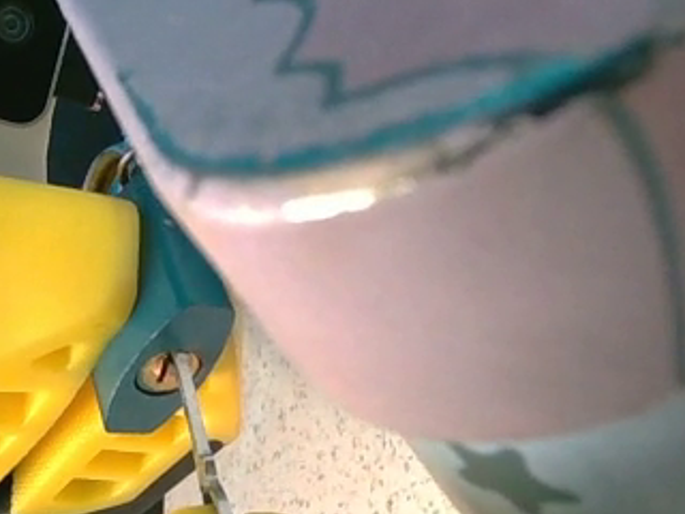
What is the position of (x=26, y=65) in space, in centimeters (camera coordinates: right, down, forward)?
(-6.8, -4.2, 17.4)

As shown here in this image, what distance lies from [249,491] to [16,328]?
0.936 feet

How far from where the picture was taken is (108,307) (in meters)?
0.10

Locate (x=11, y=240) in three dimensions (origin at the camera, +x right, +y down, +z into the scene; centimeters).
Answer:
(-4.1, -0.2, 10.0)

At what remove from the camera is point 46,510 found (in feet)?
0.44

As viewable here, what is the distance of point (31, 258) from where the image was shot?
9.9 centimetres

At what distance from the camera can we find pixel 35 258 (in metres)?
0.10

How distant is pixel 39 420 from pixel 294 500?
0.23m

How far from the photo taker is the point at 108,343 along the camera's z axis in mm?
102

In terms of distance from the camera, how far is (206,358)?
0.10 metres

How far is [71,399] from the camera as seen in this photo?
11.0 centimetres

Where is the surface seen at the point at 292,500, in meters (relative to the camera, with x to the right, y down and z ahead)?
(-0.020, 0.095, 0.329)

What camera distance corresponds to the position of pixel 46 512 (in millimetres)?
136

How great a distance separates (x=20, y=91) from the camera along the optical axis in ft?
0.57
